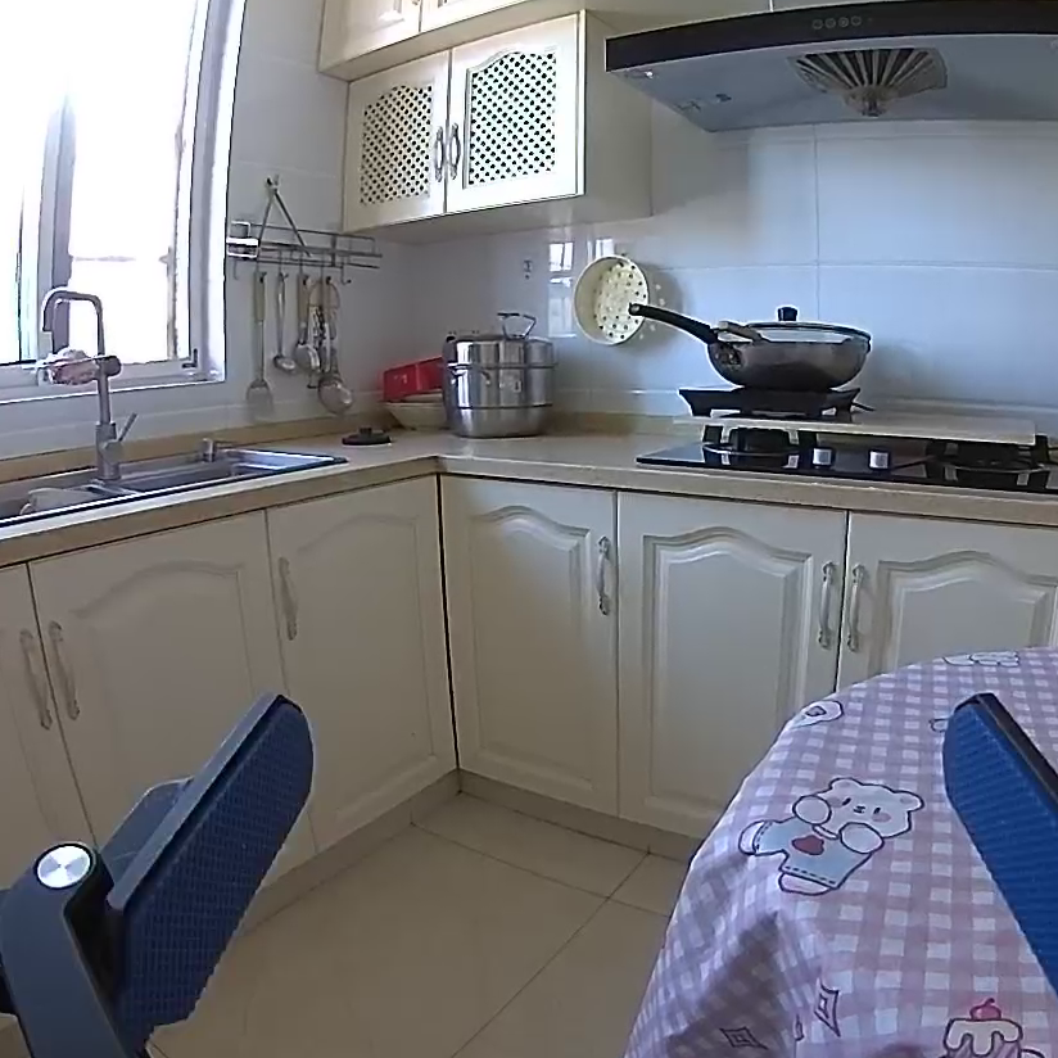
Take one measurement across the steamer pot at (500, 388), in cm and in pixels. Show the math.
Real size ~ 26.4 cm
Edges: (442, 376), (551, 376)
Size in pixels = 551 - 442 = 109 px
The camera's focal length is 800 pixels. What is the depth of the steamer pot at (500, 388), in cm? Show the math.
Distance from the camera = focal length * real size / size in pixels = 800 * 26.4 / 109 = 193.8 cm
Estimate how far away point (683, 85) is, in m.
1.45
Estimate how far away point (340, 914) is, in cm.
123.4
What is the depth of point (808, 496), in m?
1.22
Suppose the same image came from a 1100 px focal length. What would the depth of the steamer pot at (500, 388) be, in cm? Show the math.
Distance from the camera = focal length * real size / size in pixels = 1100 * 26.4 / 109 = 266.4 cm
